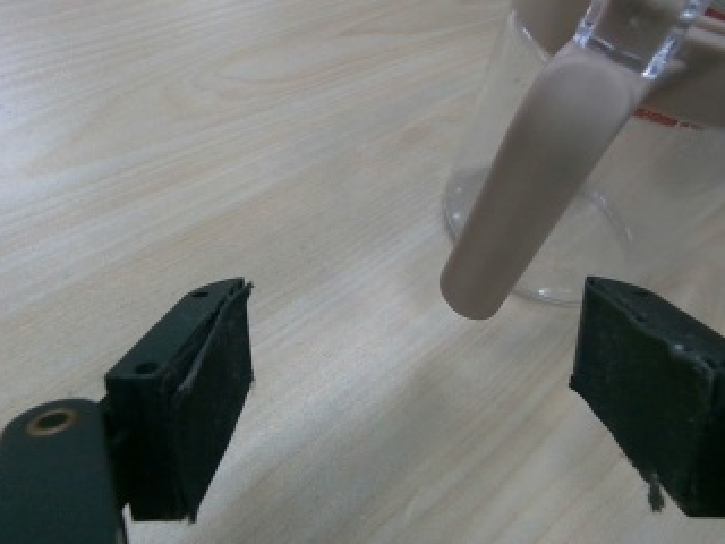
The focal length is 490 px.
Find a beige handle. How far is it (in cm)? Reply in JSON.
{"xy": [587, 94], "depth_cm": 8.7}
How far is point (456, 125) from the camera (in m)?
0.216
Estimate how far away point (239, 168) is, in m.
0.181
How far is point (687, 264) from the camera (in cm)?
18.7
